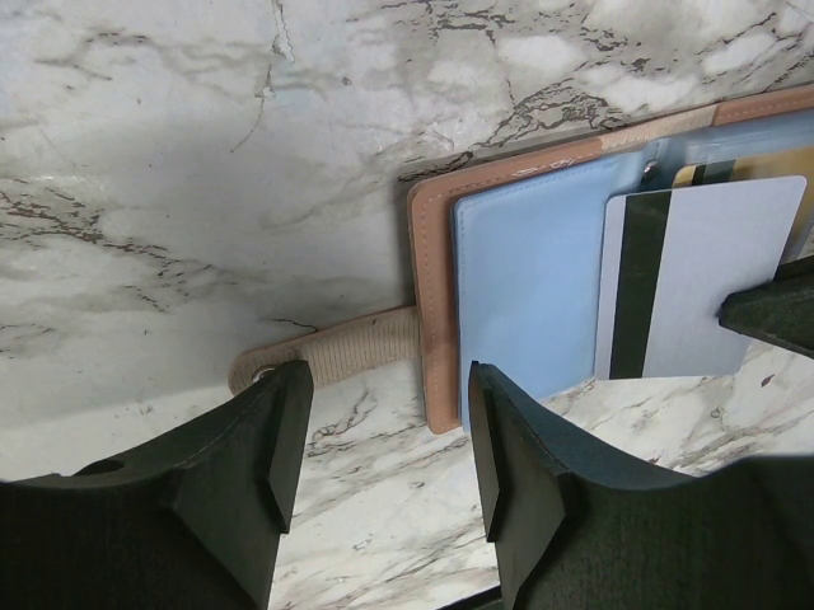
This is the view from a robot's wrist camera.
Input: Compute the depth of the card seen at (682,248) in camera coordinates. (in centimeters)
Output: 15.9 centimeters
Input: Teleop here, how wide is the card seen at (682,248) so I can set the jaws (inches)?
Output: 2.3 inches
